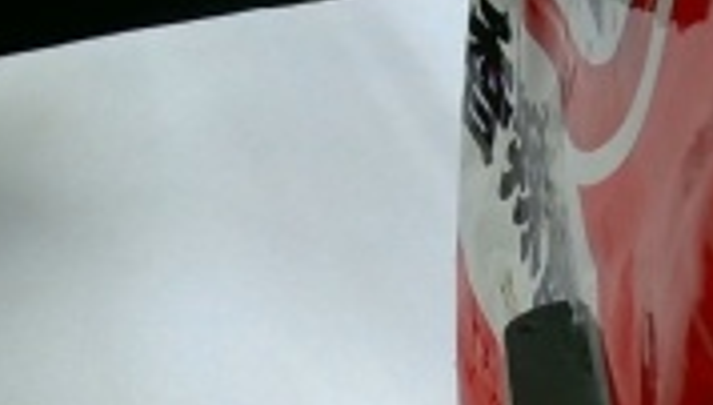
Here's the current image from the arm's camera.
Question: does point (382, 310) exceed 0.5 meters in distance from the camera
Answer: no

Question: Depth to point (118, 138), please.
Answer: approx. 0.475 meters

Question: As seen in the photo, which lies farther from the camera: point (50, 82) or point (102, 354)?
Answer: point (50, 82)

Question: Quick one: depth of point (234, 370)?
Answer: approx. 0.346 meters

Question: Say the depth of point (166, 290).
Answer: approx. 0.385 meters

